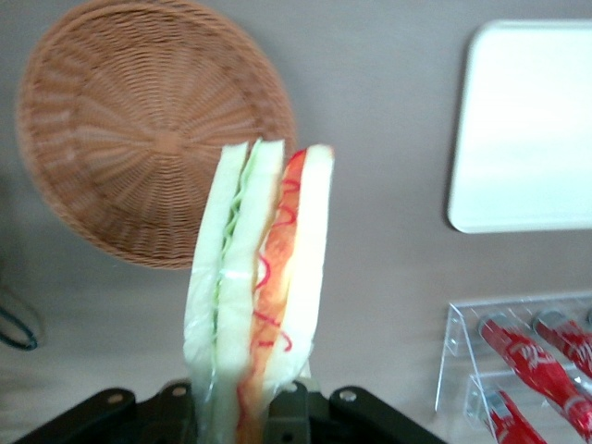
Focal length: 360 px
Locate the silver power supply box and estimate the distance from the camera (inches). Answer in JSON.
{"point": null, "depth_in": null}
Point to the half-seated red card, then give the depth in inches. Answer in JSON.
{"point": null, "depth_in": null}
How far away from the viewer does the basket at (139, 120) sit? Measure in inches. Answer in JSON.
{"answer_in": 16.6}
